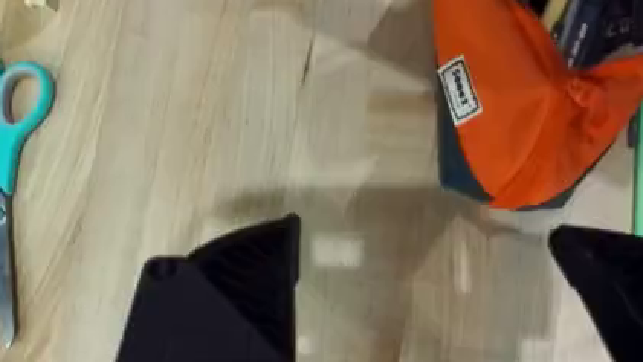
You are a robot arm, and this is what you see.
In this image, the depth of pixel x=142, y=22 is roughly 39.6 cm.
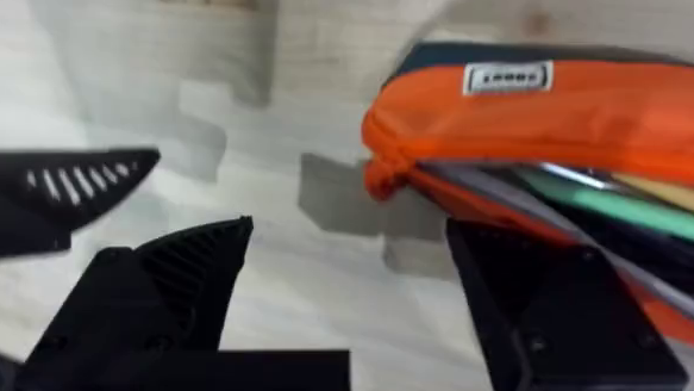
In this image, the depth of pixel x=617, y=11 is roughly 20.8 cm.
